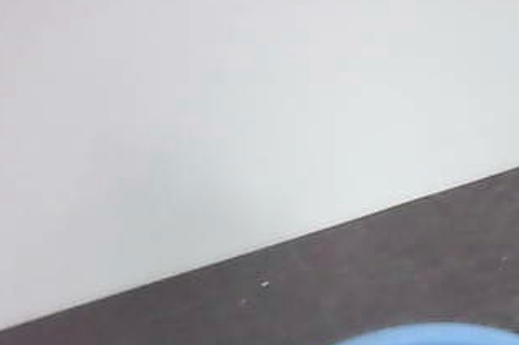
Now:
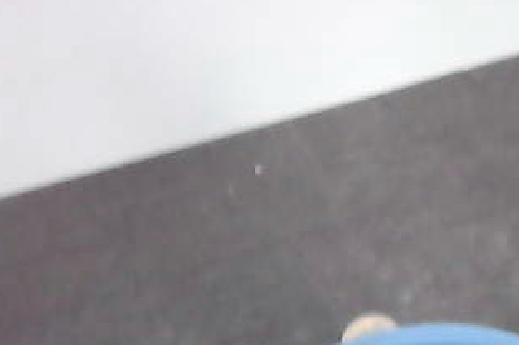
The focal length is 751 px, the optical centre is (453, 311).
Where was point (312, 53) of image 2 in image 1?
[308, 189]
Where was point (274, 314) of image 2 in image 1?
out of view
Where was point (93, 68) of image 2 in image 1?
[134, 210]
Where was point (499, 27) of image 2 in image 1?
[460, 160]
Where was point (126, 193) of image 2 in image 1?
[157, 306]
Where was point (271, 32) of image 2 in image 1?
[274, 175]
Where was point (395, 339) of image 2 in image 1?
moved
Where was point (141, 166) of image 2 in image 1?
[169, 284]
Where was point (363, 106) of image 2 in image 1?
[350, 228]
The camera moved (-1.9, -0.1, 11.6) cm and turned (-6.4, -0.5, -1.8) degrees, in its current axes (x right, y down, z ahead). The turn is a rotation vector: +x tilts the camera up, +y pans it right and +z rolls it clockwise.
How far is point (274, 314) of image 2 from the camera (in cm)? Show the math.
Match in image 1: out of view, so can't triangulate
Depth by eye ≈ 44.5 cm
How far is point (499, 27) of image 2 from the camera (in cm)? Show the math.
Match in image 1: (460, 160)
Lens distortion: small
With the camera's turn undone = (460, 160) rotated by (6.4, 0.5, 1.8) degrees = (473, 71)
Disparity in y = 71 − 27 = 44 px
Pixels from centre = 71 − 311 = -240 px
Depth = (focal length × move down − pixels from centre × move ahead) / disparity = (751 × (-0.1) − (-240) × 11.6) / 44 = (-75.1 − (-2784)) / 44 = 2708.9 / 44 = 61.6 cm
